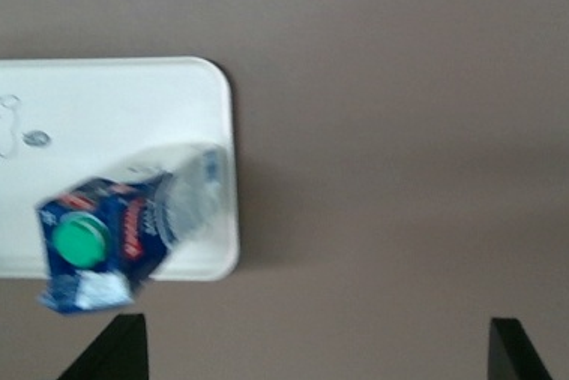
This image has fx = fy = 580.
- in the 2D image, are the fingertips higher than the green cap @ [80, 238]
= no
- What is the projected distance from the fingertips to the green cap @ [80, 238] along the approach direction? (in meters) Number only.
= 0.21
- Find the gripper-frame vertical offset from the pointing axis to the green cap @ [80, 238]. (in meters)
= 0.04 down
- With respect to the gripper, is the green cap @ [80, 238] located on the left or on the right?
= left
